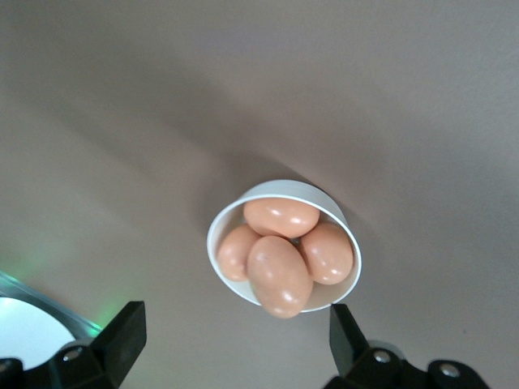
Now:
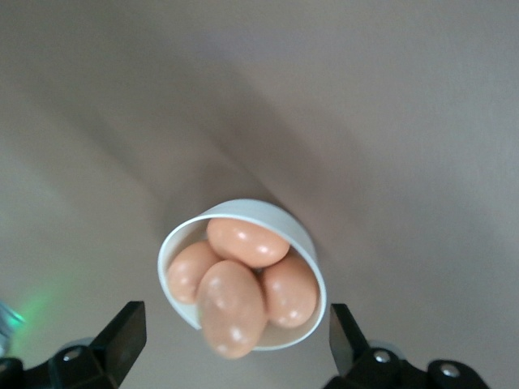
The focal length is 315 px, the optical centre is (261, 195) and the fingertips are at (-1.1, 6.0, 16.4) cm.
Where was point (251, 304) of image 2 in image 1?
[296, 269]
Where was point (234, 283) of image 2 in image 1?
[277, 254]
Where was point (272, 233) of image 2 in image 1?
[301, 204]
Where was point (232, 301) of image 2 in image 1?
[279, 270]
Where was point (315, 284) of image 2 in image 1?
[349, 243]
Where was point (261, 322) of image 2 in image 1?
[307, 282]
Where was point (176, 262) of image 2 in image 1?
[223, 247]
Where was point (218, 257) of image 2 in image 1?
[258, 235]
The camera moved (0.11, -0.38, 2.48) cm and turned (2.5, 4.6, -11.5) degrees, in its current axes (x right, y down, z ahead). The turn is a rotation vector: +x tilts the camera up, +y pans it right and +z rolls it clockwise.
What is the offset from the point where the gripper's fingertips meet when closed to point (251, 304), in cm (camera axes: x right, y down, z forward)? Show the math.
In image 1: (296, 269)
Lens distortion: small
With the camera's turn undone = (296, 269) rotated by (-2.5, -4.6, 11.5) degrees = (254, 286)
Disparity in y = 286 - 304 = -18 px
Pixels from centre = 286 - 195 = 91 px
Depth = (focal length * move down - pixels from centre * move ahead) / disparity = (315 * (-0.38) - 91 * 2.48) / (-18) = (-119.7 - 225.68) / (-18) = -345.38 / (-18) = 19.2 cm
Right of the camera = (x - centre x) * depth / focal length = (251 - 261) * 19.2 / 315 = -0.6 cm
Down from the camera = (y - centre y) * depth / focal length = (304 - 195) * 19.2 / 315 = 6.6 cm
Offset = (right, down, depth) - fingertips = (-0.6, 6.6, 19.2) - (-1.1, 6.0, 16.4) = (0.5, 0.6, 2.8) cm
Would the fingertips close on that exact spot? no
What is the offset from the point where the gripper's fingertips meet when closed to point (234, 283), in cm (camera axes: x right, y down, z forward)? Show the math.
In image 1: (277, 254)
Lens distortion: small
With the camera's turn undone = (277, 254) rotated by (-2.5, -4.6, 11.5) degrees = (238, 268)
Disparity in y = 268 - 283 = -15 px
Pixels from centre = 268 - 195 = 73 px
Depth = (focal length * move down - pixels from centre * move ahead) / disparity = (315 * (-0.38) - 73 * 2.48) / (-15) = (-119.7 - 181.04) / (-15) = -300.74 / (-15) = 20.0 cm
Right of the camera = (x - centre x) * depth / focal length = (234 - 261) * 20.0 / 315 = -1.7 cm
Down from the camera = (y - centre y) * depth / focal length = (283 - 195) * 20.0 / 315 = 5.6 cm
Offset = (right, down, depth) - fingertips = (-1.7, 5.6, 20.0) - (-1.1, 6.0, 16.4) = (-0.6, -0.4, 3.6) cm
Would the fingertips close on that exact spot? no
